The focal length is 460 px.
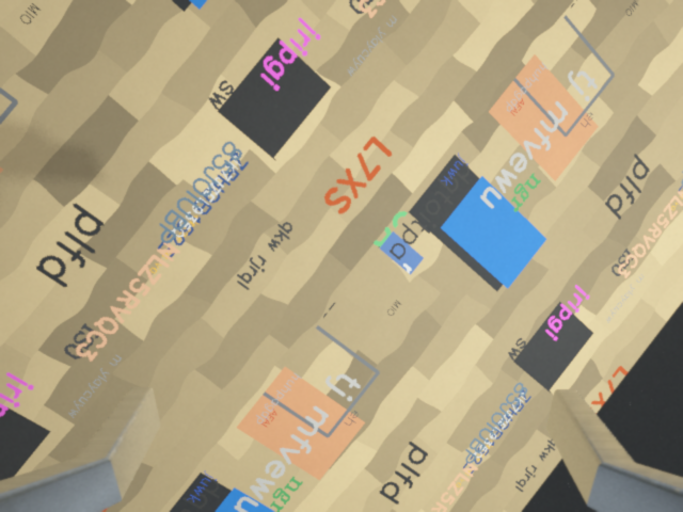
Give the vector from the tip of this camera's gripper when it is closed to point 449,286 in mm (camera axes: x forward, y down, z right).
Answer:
(180, -16, 65)

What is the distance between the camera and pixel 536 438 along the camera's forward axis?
0.32 m

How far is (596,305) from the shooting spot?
1.022 ft

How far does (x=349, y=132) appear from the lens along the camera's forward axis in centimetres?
25.7

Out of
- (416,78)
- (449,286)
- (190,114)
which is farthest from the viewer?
(449,286)

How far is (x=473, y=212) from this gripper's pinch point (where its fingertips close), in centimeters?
20.3

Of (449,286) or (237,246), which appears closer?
(237,246)

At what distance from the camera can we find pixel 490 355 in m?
0.30

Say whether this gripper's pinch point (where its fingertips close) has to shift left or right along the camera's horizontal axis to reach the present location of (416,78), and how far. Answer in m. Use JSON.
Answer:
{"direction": "right", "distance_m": 0.041}

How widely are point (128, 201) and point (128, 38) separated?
0.08 meters

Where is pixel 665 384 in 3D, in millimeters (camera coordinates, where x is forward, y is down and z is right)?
(1336, 374, 943)

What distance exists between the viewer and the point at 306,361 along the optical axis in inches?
10.65

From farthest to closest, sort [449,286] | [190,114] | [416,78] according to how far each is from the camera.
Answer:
1. [449,286]
2. [416,78]
3. [190,114]

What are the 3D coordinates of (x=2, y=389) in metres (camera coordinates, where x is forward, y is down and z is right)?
(0.236, 0.069, -0.174)

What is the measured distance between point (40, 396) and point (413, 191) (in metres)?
0.23

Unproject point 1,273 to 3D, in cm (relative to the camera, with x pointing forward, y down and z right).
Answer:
(22.8, 0.9, -16.9)

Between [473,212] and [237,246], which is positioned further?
[473,212]

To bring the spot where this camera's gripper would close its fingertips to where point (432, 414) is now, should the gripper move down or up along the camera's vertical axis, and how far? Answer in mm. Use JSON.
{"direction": "down", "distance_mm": 67}

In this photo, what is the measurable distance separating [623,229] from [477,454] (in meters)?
0.18

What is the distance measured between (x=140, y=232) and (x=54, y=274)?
47 mm

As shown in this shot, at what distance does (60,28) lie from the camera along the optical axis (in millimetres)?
219

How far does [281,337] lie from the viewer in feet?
0.87

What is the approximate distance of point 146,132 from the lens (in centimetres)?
23.4

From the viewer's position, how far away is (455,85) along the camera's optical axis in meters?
0.27

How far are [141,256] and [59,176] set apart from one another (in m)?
0.06

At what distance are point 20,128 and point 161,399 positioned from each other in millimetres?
155

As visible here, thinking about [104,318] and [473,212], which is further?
[473,212]
